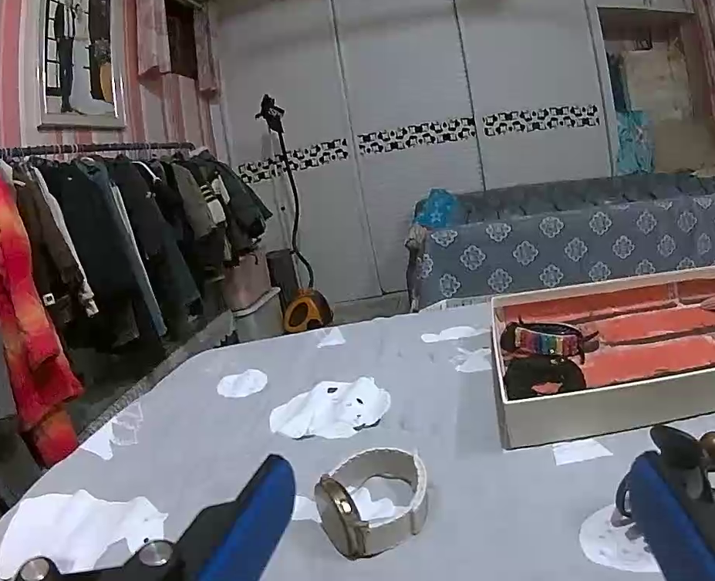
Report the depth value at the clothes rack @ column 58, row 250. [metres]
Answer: 1.218 m.
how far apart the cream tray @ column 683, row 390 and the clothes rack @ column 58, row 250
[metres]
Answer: 1.492 m.
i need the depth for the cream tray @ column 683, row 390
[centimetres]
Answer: 24.4 cm.
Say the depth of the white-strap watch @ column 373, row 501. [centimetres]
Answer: 26.4 cm.
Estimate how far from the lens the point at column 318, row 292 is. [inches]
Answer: 148.8 in.
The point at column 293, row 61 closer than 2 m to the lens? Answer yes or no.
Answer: No.
